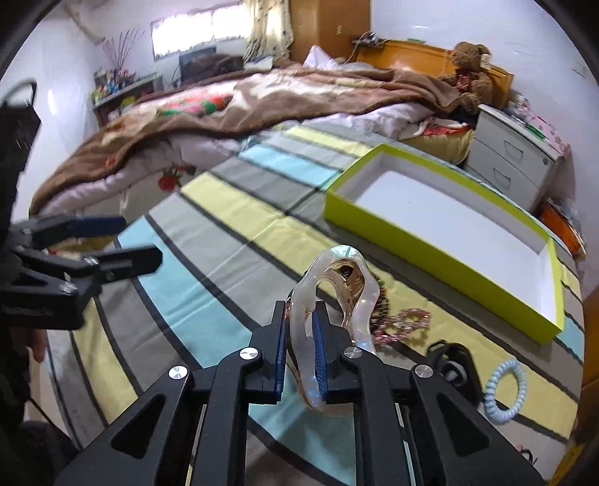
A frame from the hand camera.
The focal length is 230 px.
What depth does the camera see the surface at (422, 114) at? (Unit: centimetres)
Looks like 69.2cm.

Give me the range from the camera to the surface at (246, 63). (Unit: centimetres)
Depth: 183.3cm.

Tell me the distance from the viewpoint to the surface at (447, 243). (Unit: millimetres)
Roughly 197mm from the viewpoint.

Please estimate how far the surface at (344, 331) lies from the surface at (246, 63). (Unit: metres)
My estimate is 2.760m.

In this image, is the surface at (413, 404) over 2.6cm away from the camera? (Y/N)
Y.

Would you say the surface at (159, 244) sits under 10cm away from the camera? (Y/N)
N.

